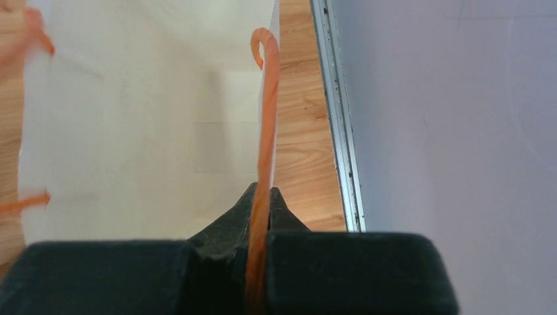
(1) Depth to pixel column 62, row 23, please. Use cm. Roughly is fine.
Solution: 36
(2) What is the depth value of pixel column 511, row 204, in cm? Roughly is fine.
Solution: 25
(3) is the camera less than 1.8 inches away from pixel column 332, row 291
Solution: yes
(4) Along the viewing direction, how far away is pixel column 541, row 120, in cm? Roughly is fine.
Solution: 21
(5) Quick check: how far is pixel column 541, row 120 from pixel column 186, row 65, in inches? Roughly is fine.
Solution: 15
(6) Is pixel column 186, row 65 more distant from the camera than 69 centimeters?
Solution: no
